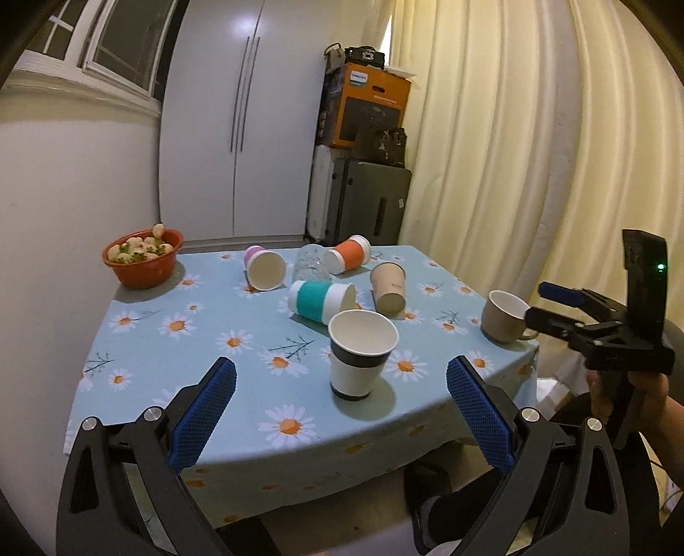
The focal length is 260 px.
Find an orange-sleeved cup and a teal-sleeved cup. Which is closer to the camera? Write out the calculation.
Orange-sleeved cup: at (352, 253), depth ≈ 56.7 cm
Teal-sleeved cup: at (316, 302), depth ≈ 38.7 cm
Compare the depths: 38.7 < 56.7
Closer to the camera: teal-sleeved cup
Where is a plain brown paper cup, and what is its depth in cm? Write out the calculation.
Location: (388, 276)
Opposite edges: (372, 288), (405, 288)
Size in pixels = 405 - 372 = 33 px
Physical size ≈ 5.7 cm
Distance = focal length · physical size / size in pixels = 260 · 5.7 / 33 = 44.9 cm
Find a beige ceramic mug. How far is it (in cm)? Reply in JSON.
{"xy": [502, 325], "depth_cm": 40.5}
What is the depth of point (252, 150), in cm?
142.7
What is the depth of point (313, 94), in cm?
136.9
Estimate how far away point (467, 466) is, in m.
0.574
